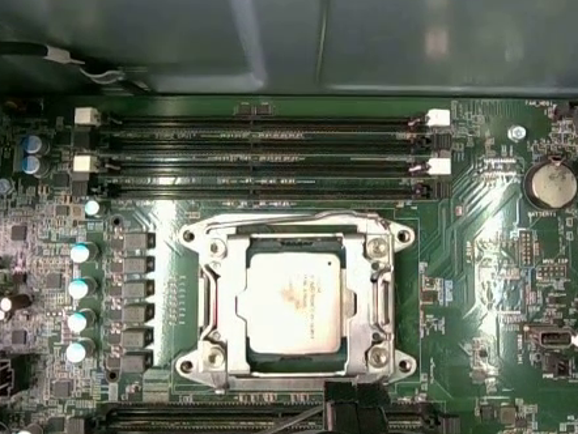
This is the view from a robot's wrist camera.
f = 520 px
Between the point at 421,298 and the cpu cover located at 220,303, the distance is 87 millimeters.
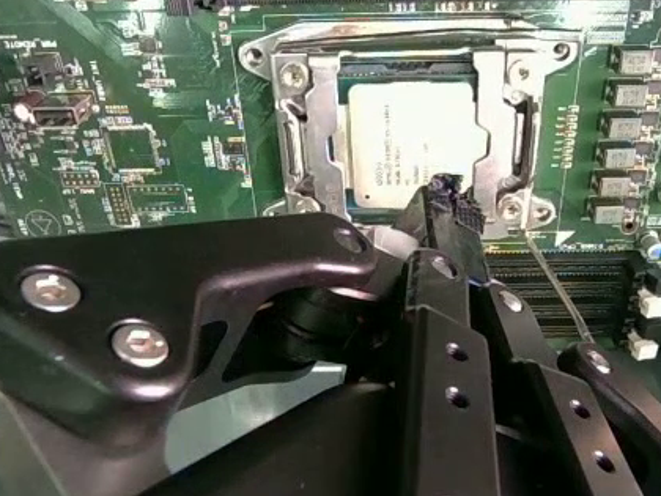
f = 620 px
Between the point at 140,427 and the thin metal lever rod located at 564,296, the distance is 188 millimeters.
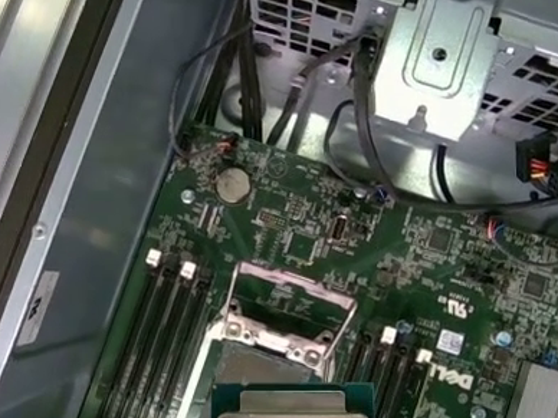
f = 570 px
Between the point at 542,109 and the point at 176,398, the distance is 261 millimeters.
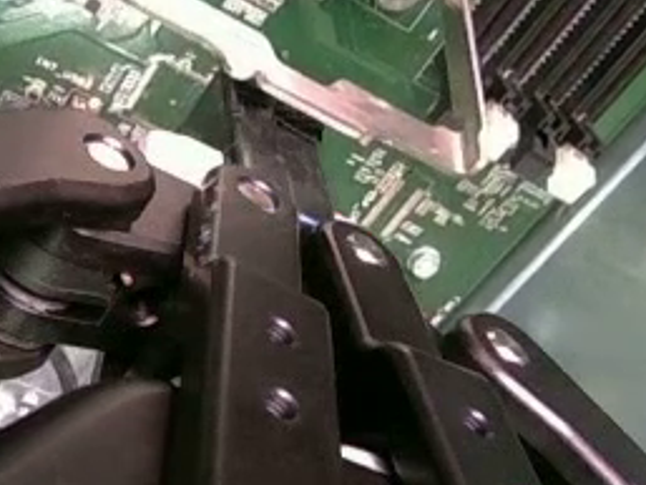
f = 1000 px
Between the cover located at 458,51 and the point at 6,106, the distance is 95 millimeters.
